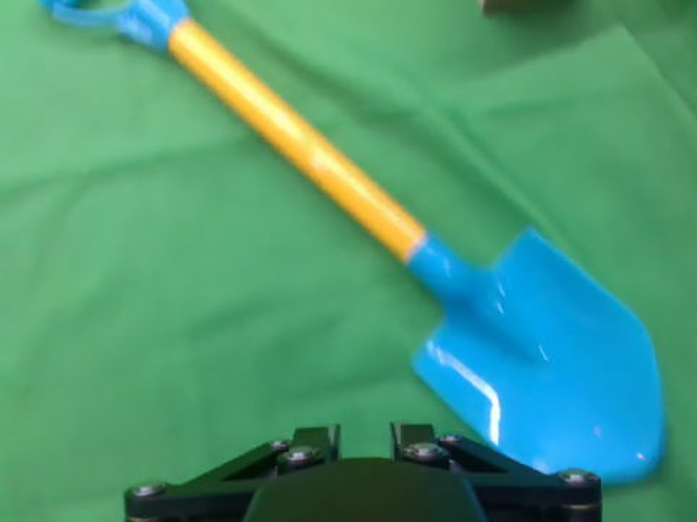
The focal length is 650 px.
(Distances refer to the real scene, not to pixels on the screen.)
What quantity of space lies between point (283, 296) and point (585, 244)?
16.8 centimetres

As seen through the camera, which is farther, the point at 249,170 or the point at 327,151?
the point at 249,170

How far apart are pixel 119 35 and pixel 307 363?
0.715ft

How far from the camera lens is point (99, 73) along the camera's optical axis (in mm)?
386

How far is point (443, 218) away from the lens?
360mm

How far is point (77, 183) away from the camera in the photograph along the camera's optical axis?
15.14 inches

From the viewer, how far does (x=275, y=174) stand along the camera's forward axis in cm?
37.2

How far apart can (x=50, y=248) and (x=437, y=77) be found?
241 millimetres

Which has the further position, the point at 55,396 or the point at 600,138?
the point at 55,396

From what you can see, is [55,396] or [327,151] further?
[55,396]

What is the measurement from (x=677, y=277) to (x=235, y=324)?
0.24 m

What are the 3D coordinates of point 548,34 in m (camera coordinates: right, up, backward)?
(0.110, 0.125, -0.357)

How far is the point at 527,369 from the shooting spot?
34.2 centimetres

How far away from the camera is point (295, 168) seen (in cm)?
37.1

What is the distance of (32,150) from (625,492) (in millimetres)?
380

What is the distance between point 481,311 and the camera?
13.67 inches

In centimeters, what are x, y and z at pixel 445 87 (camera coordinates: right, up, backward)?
(5.4, 9.7, -36.4)

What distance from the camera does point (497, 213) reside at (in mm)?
356

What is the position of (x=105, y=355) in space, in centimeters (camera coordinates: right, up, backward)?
(-13.7, -5.4, -37.8)

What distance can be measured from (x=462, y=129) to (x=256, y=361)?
0.566 feet

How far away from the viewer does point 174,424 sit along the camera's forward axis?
37.2 cm
